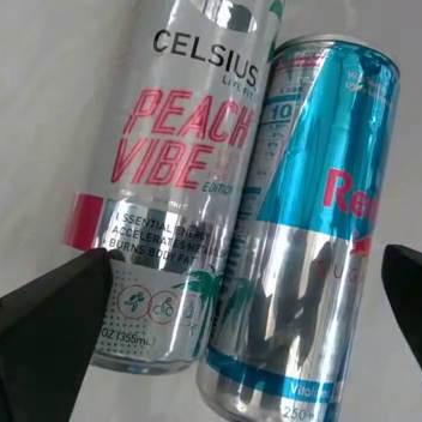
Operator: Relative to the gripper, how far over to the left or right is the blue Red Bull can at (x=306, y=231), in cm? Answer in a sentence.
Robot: My estimate is 1.9 centimetres to the right.
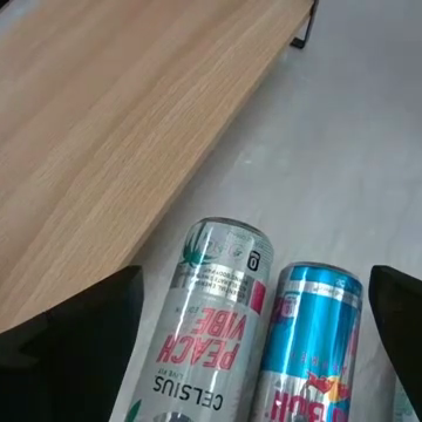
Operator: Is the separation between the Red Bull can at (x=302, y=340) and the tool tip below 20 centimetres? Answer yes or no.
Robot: Yes.
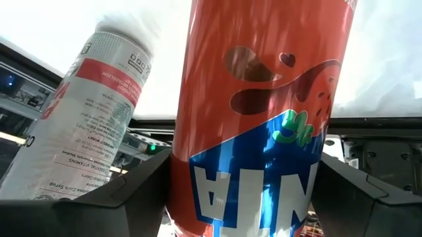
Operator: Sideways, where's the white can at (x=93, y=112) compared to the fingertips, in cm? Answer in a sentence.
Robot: That's 9.5 centimetres to the left.
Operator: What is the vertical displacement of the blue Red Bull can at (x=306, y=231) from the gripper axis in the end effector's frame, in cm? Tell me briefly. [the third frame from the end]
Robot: Around 0.9 centimetres up, I think.
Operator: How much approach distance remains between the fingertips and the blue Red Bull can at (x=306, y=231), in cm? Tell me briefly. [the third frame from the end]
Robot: Around 1.0 centimetres to go.
